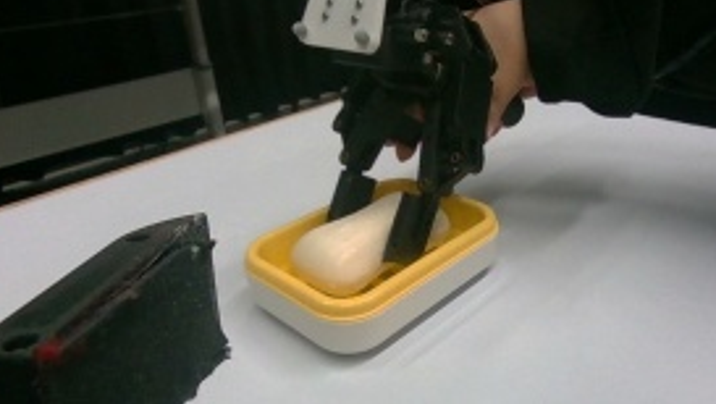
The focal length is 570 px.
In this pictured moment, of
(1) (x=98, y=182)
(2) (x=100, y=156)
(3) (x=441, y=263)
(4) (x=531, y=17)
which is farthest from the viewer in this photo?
(2) (x=100, y=156)

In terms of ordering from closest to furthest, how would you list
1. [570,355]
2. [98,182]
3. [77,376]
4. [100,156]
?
[77,376], [570,355], [98,182], [100,156]

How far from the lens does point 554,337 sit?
10.99 inches

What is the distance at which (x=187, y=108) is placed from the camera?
1.919 m

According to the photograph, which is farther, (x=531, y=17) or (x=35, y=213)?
(x=35, y=213)

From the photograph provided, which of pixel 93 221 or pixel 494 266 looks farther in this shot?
pixel 93 221

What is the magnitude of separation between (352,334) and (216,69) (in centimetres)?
213.1

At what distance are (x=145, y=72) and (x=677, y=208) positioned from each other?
198.5 centimetres

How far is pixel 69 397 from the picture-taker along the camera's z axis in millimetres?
65

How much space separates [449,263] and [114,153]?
2138 mm

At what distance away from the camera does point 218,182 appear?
0.490m

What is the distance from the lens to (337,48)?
0.890ft

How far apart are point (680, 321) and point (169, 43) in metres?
2.064

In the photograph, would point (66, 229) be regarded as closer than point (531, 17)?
No

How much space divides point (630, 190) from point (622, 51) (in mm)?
144

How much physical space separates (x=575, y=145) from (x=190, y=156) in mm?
354

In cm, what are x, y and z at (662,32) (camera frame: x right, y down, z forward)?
(17.3, -9.7, 30.7)

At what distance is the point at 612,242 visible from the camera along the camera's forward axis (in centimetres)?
35.4

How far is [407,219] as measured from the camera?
0.989ft

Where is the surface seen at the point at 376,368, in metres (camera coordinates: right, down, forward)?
(0.010, 0.081, 0.275)

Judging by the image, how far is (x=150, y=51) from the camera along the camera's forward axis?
2.054 meters

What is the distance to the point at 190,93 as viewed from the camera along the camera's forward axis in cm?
190.4

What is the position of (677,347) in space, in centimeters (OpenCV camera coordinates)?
(15.9, 7.3, 26.2)
